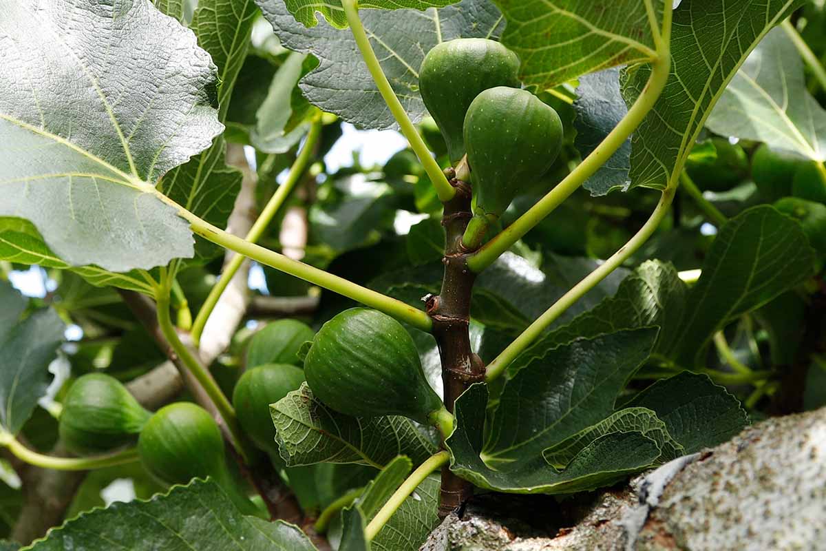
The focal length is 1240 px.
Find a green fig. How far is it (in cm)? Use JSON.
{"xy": [507, 149], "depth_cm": 39.8}
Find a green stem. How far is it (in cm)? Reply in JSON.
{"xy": [589, 160], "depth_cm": 39.6}
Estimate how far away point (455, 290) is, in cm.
42.4
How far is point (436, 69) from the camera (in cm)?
42.3
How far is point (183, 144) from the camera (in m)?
0.449
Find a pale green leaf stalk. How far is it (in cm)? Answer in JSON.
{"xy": [304, 271], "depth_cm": 41.7}
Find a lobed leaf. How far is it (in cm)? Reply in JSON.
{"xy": [534, 468], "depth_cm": 42.2}
